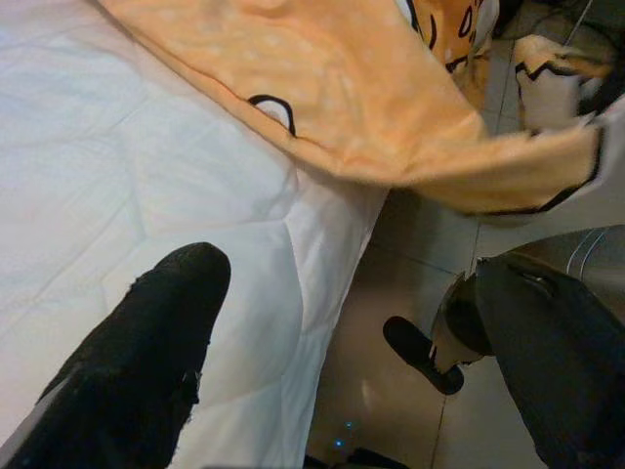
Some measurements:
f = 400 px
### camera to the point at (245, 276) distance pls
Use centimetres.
27.1

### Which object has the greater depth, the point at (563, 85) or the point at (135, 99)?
point at (135, 99)

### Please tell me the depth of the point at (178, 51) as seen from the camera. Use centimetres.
28.8

